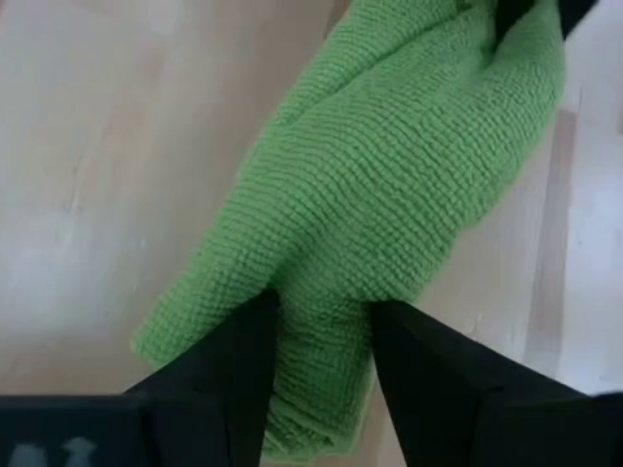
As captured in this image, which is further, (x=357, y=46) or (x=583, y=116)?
(x=583, y=116)

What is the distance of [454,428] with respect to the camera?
65mm

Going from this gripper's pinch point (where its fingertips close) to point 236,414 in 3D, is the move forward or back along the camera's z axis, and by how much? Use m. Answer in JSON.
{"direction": "back", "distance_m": 0.046}

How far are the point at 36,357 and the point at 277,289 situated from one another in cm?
5.5

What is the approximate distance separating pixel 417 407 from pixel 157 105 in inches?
3.43

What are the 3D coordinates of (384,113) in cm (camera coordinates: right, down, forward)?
(1.7, -2.7, 9.8)

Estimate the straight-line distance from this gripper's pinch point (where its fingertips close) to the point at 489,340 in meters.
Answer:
0.048

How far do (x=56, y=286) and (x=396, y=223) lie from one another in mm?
78

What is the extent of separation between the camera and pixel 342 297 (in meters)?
0.097

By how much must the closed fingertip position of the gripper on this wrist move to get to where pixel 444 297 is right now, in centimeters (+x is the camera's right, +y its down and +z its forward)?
(3.4, -0.3, 0.5)

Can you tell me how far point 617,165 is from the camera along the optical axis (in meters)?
0.133

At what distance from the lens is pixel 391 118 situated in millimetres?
98

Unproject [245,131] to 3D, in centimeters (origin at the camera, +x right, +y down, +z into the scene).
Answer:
(-1.7, -2.6, 10.6)

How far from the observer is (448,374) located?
6.7 cm

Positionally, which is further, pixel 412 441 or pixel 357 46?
pixel 357 46

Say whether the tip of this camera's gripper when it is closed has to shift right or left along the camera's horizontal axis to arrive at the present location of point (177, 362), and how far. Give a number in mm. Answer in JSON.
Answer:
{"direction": "left", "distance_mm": 23}

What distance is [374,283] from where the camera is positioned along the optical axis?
96mm

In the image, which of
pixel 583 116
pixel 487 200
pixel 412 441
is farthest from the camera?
pixel 583 116

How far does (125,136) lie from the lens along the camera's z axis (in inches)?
3.79

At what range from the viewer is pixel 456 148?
0.098 m

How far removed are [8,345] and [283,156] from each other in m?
0.074

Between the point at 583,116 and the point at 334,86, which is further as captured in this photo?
the point at 583,116

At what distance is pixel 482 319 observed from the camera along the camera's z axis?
0.117 metres

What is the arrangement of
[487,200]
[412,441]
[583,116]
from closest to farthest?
[412,441] < [487,200] < [583,116]

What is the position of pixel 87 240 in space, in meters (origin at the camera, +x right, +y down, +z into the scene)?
(-0.051, 0.002, 0.092)
